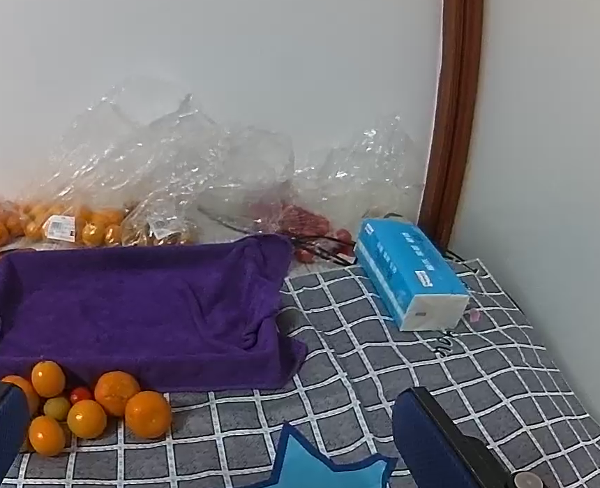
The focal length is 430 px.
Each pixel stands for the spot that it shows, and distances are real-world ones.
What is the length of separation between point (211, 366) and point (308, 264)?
0.839 ft

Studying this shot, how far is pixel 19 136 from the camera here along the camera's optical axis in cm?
57.2

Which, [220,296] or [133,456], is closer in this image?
[133,456]

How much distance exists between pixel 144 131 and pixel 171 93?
8.3 centimetres

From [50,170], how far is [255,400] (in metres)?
0.459

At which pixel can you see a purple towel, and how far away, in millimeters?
(134, 310), 465 millimeters

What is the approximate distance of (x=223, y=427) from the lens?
0.345m

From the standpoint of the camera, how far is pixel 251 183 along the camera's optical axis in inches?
21.97

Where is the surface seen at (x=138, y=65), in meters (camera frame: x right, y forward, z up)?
(-0.233, 0.581, 0.275)

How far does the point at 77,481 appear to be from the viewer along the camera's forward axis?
0.872 ft

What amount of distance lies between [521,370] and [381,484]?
0.767ft

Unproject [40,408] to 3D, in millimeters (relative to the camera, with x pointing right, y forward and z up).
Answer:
(-228, 315, -150)

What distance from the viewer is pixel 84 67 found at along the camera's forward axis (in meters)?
0.558

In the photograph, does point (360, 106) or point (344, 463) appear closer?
point (344, 463)

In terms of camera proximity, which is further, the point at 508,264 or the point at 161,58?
the point at 508,264

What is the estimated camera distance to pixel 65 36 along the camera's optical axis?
0.526 m

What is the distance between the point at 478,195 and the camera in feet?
2.336

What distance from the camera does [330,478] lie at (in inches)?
12.23

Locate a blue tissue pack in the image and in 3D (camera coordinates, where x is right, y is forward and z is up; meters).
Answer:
[413, 271], at (0.131, 0.484, -0.031)
